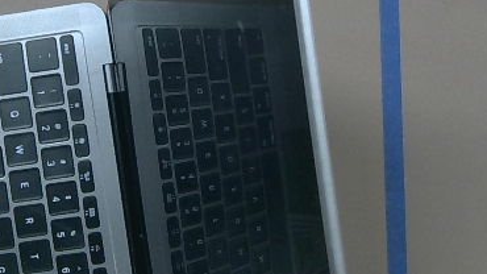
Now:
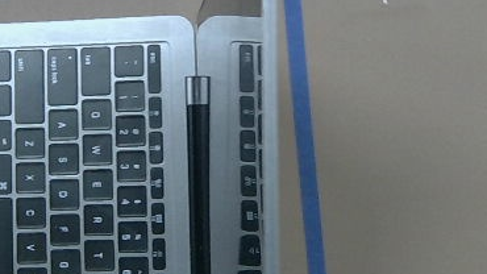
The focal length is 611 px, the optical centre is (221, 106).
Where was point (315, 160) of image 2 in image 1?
[403, 152]
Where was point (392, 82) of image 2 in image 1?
out of view
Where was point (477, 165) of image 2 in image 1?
out of view
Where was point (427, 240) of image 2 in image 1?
out of view
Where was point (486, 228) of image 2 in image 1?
out of view
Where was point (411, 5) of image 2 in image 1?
out of view
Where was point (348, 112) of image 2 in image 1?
[442, 103]
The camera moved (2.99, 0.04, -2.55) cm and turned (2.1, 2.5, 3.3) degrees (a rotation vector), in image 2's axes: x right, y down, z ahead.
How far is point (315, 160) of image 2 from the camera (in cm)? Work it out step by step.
Same point in image 1: (403, 152)
Lens distortion: small
With the camera's turn undone = (403, 152) rotated by (-2.1, -2.5, -3.3) degrees = (378, 164)
Parallax in x = 378 - 315 = 63 px
Pixels from centre = 378 - 221 = 157 px
Depth = (focal length * move right - pixels from centre * move ahead) / parallax = (611 * 2.99 - 157 * (-2.55)) / 63 = (1826.89 - (-400.35)) / 63 = 2227.24 / 63 = 35.4 cm
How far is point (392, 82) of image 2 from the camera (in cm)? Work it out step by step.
Same point in image 1: out of view, so can't triangulate
Depth ≈ 35.6 cm
